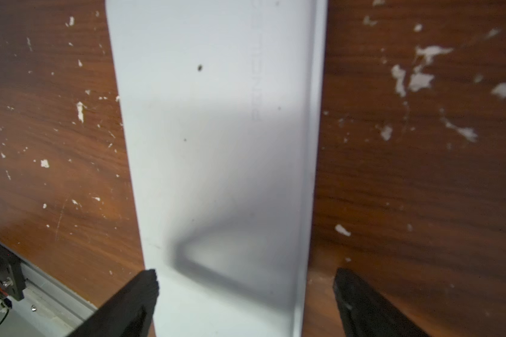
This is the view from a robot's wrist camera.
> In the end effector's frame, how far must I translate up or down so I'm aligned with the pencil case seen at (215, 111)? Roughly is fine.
You'd move 0.07 metres up.
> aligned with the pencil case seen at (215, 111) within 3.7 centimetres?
No
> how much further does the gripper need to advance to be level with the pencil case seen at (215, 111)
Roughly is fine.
Estimated 0.03 metres.
